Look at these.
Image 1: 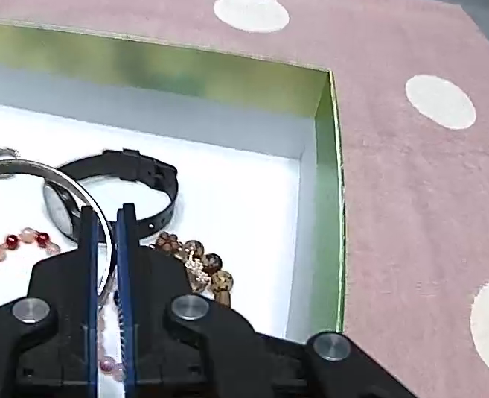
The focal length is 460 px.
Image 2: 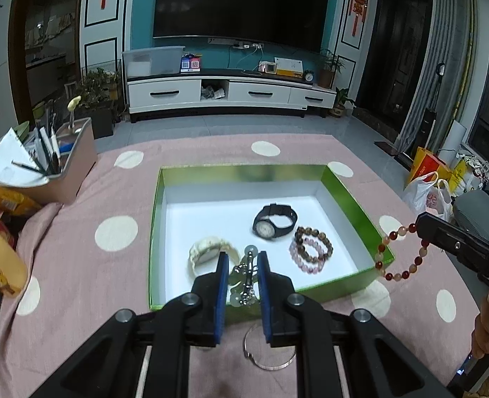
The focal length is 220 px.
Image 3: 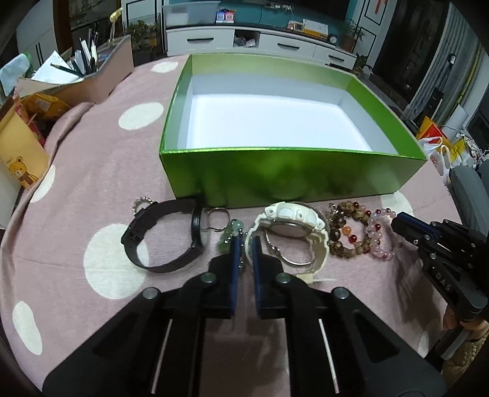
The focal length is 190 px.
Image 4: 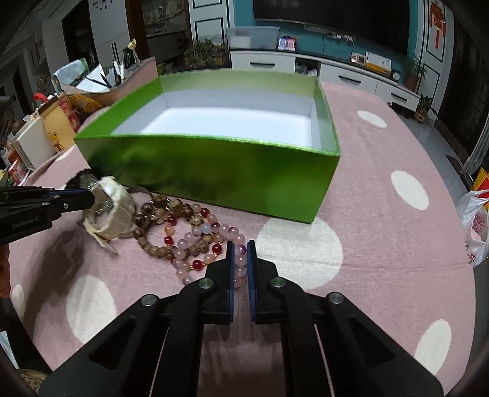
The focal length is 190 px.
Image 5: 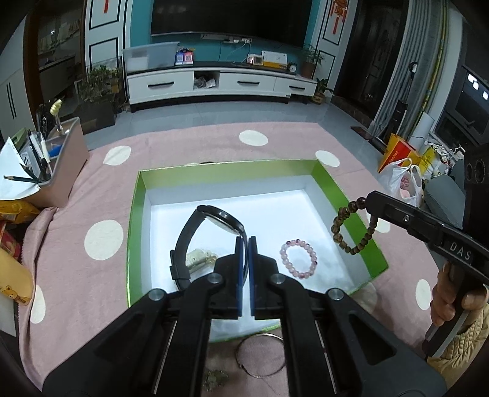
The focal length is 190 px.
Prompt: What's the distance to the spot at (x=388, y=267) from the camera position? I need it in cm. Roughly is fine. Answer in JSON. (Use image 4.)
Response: {"value_cm": 12}

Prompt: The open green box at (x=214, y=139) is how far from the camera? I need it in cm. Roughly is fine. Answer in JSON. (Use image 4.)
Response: {"value_cm": 11}

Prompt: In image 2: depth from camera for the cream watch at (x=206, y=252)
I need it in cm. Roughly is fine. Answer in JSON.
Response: {"value_cm": 25}

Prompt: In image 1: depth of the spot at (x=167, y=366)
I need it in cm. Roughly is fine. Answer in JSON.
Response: {"value_cm": 8}

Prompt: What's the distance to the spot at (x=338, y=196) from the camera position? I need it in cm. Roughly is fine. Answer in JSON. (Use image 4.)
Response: {"value_cm": 17}

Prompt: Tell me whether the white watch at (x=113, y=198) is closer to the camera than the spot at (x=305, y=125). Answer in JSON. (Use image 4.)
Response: {"value": true}

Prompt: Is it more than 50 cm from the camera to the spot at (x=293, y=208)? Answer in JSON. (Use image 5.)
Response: {"value": false}

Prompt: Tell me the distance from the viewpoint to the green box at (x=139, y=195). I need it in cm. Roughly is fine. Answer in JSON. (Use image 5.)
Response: {"value_cm": 21}

